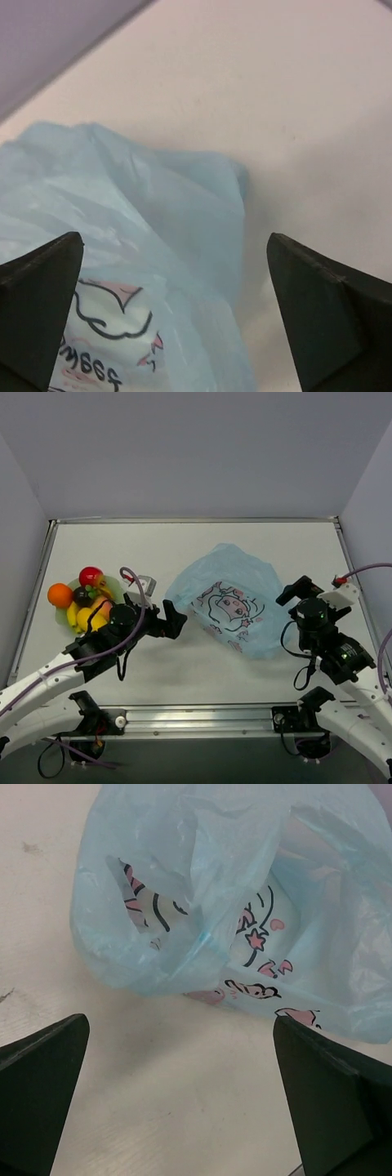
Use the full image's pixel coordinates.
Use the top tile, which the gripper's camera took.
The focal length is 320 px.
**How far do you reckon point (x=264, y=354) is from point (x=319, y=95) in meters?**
0.278 m

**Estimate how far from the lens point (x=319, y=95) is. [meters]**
0.364 m

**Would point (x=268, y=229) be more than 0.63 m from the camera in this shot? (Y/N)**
N

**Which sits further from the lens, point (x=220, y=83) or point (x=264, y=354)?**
Point (x=220, y=83)

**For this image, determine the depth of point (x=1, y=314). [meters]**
0.078 m

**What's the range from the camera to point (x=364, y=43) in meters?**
0.362 m

